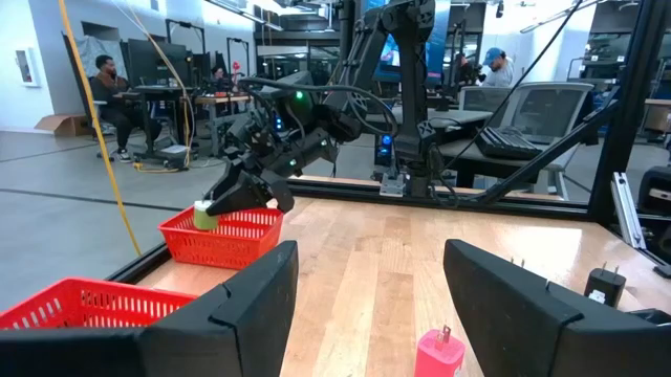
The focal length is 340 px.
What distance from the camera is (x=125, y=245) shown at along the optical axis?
2.283 m

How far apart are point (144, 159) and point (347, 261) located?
4520 millimetres

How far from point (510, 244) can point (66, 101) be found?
6487 millimetres

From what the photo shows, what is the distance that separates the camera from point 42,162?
4167mm

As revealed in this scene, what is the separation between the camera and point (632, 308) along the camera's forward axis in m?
0.415

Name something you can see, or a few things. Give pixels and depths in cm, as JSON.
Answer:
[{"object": "table", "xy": [346, 251], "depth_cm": 53.8}]

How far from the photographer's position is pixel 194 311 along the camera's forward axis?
0.063 m

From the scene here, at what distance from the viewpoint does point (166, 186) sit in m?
3.451

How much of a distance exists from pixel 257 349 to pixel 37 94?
6692 mm

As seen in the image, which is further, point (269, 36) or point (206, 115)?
point (269, 36)

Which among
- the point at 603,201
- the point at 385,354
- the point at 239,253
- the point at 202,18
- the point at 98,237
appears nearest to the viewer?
the point at 385,354

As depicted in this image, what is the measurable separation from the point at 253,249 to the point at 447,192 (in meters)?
0.479

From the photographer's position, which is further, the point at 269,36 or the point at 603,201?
the point at 269,36

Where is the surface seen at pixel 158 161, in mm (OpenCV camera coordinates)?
(-2266, -392, 4266)

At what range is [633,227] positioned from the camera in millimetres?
593

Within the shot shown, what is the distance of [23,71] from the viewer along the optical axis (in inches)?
189.50

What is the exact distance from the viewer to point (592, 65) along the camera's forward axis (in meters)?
4.111

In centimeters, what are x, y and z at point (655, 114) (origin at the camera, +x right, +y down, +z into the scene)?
(398.1, -98.1, 422.0)
